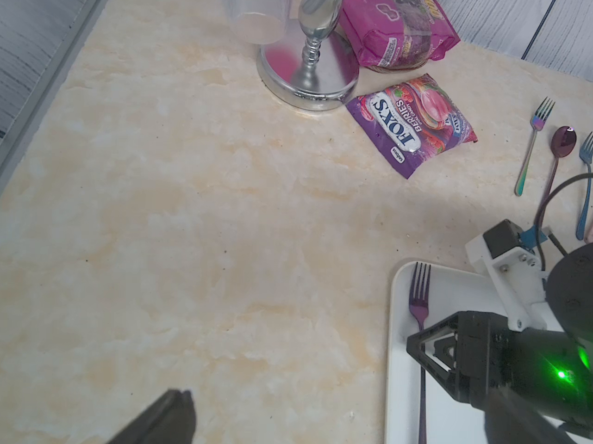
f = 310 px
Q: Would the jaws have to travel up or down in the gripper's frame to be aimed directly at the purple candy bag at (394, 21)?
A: Up
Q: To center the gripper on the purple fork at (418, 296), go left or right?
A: Right
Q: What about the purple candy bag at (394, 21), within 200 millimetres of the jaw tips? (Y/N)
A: N
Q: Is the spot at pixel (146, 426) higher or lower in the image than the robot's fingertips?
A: Lower
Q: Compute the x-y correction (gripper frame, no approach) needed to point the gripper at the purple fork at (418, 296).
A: 102 millimetres to the right and 140 millimetres down
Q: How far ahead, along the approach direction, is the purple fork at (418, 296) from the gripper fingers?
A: 203 millimetres
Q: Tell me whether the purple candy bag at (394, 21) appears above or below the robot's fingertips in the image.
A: Above
